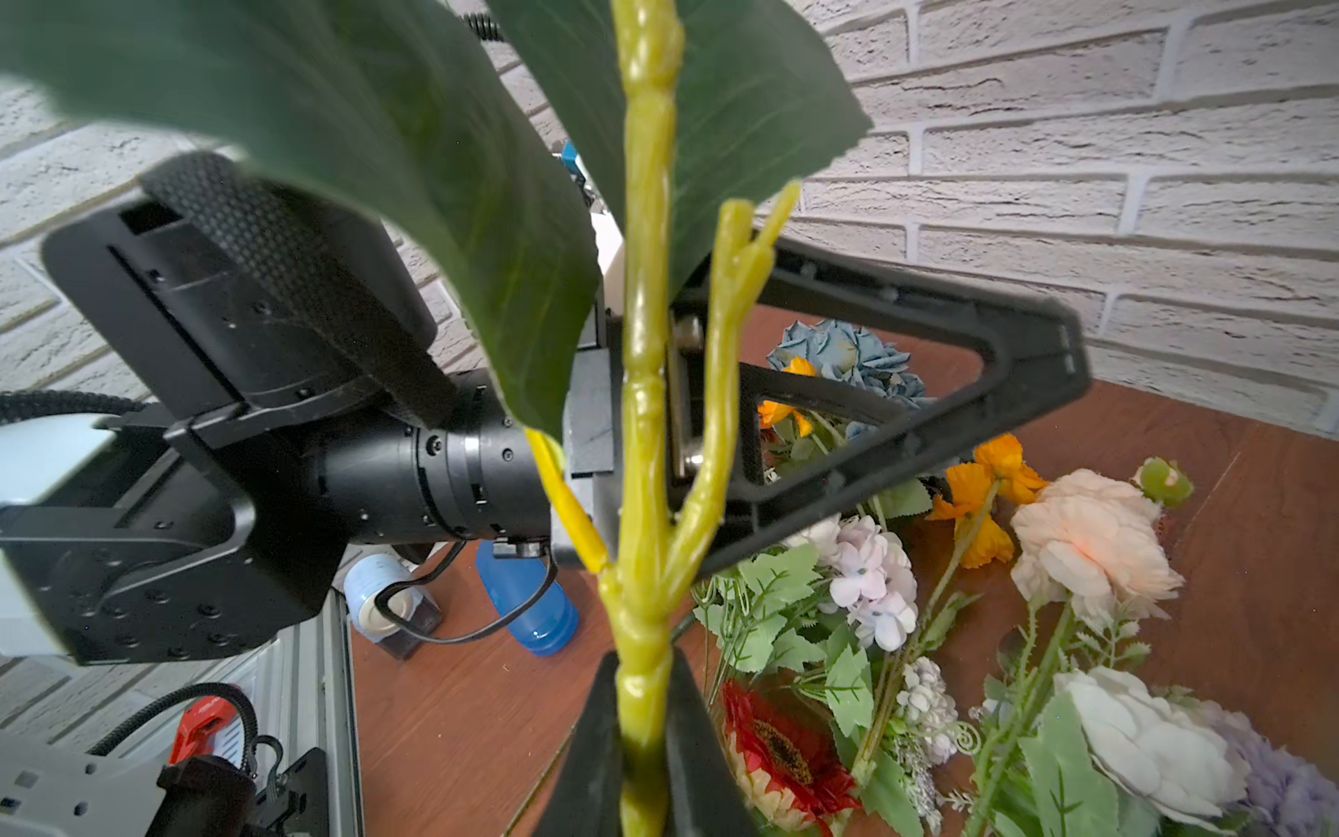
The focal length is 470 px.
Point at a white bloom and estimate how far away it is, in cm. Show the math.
Position in the image: (1155, 748)
Endpoints: (1119, 783), (1171, 704)
Apparent size = √((1171 - 1119)² + (783 - 704)²) = 95 px
Real size ≈ 3.8 cm
Depth = focal length · real size / apparent size = 470 · 3.8 / 95 = 18.8 cm
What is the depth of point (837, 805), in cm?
25.2
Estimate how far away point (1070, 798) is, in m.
0.202
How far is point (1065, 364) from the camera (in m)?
0.079
